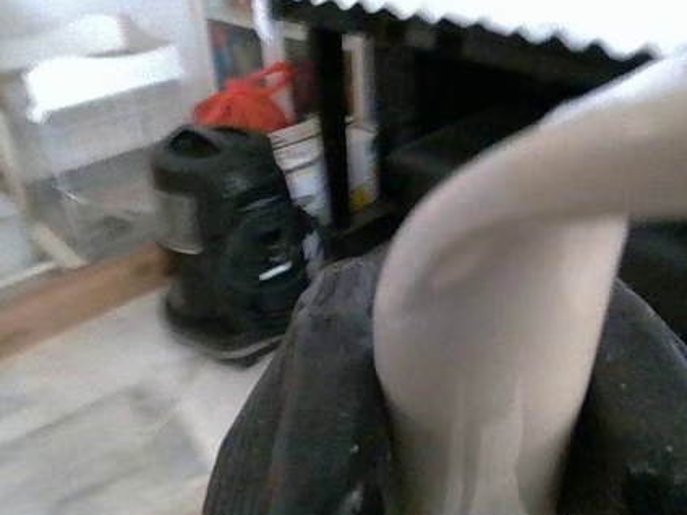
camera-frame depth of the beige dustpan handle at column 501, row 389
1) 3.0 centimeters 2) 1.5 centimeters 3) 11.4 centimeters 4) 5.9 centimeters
4)
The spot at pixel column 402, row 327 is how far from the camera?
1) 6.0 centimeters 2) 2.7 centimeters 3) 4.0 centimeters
1)
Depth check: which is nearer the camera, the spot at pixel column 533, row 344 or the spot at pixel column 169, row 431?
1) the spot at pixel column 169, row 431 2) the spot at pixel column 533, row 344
2)
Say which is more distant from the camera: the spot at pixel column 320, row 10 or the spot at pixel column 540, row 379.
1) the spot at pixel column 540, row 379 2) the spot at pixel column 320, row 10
2)
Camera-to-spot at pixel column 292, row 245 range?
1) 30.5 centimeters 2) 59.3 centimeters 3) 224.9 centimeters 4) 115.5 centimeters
4)
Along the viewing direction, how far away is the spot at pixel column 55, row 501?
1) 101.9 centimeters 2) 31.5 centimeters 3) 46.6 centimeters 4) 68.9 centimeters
1)
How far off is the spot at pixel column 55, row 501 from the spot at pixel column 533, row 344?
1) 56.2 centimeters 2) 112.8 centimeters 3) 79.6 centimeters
2)
